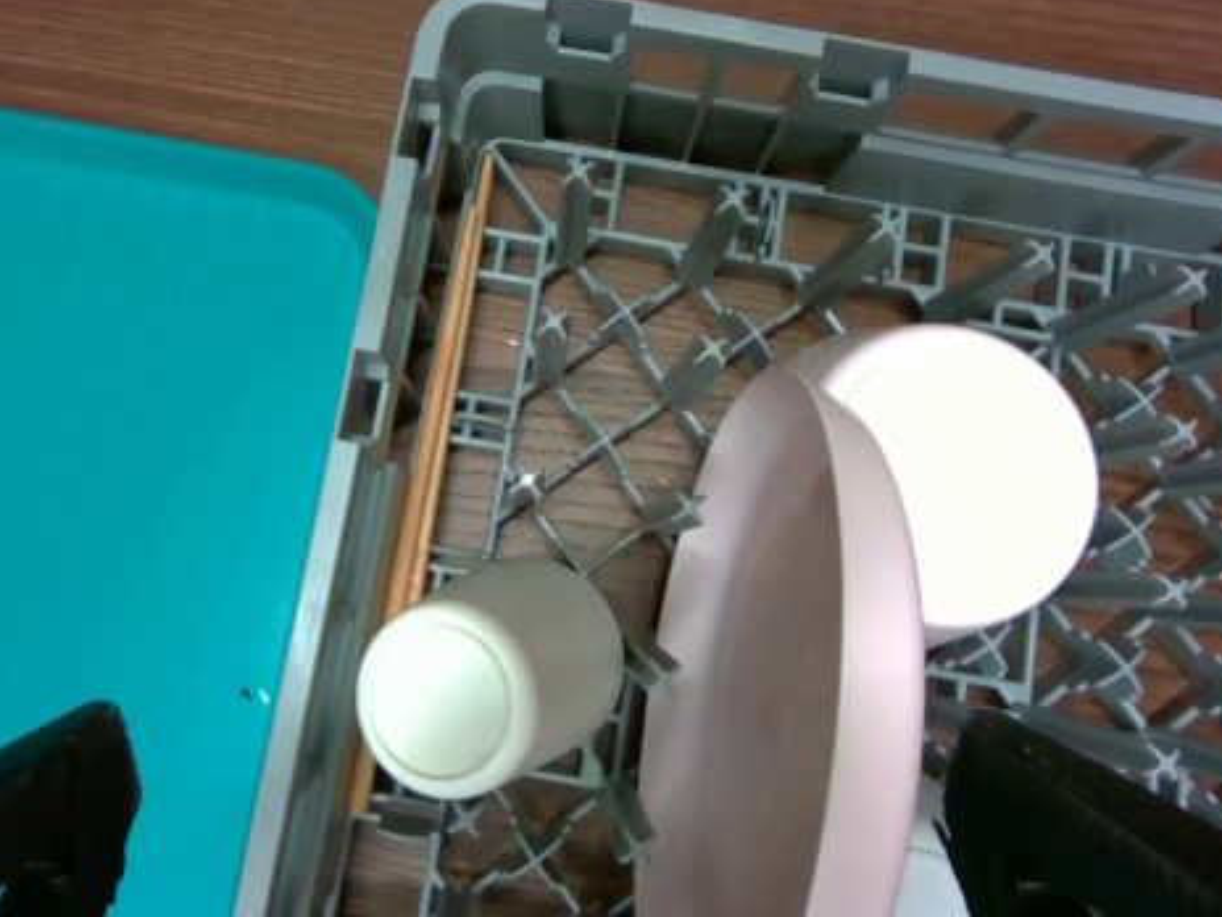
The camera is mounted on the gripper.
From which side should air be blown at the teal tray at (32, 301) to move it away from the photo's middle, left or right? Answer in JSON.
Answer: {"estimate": "right"}
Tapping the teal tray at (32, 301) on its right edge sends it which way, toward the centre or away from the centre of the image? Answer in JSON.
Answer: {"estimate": "away from the centre"}
